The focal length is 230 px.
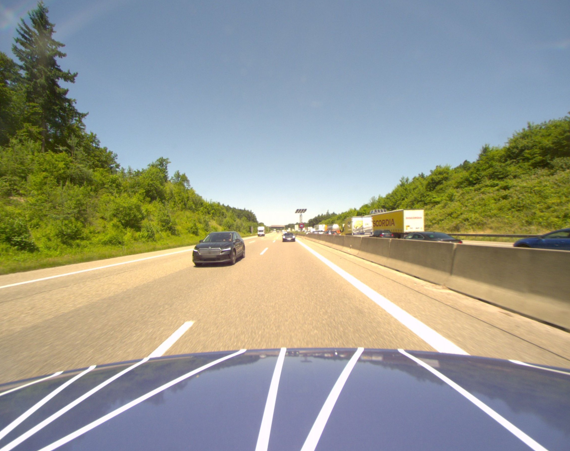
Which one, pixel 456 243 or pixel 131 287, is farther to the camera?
pixel 456 243

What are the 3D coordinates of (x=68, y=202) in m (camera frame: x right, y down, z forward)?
(-19.75, -2.07, 20.79)

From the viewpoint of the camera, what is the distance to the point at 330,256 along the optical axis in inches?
541

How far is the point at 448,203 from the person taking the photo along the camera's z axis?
41.5 metres

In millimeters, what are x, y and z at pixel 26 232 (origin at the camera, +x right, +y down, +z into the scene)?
(-16318, 477, 14277)

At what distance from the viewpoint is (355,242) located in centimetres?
1355

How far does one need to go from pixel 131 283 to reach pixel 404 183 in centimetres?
8120

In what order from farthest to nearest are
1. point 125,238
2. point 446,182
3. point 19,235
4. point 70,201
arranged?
point 446,182 > point 125,238 > point 70,201 > point 19,235

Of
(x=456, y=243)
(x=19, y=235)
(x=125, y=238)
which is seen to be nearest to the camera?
(x=456, y=243)

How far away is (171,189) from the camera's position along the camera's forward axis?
173 ft

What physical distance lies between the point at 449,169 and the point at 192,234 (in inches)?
2269

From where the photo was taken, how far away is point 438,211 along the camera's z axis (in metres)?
42.2

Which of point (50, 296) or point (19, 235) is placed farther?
point (19, 235)

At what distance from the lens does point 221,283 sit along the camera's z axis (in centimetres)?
741

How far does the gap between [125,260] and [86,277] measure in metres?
6.26

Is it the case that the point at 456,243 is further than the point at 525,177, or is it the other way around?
the point at 525,177

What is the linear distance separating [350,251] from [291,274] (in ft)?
22.2

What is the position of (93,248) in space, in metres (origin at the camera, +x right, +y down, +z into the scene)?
(-16.04, 1.99, 18.94)

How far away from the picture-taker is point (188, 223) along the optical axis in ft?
141

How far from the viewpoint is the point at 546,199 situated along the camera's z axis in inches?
979

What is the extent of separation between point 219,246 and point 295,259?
4435mm

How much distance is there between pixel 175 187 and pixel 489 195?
58.2 meters

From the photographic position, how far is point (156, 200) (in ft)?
155
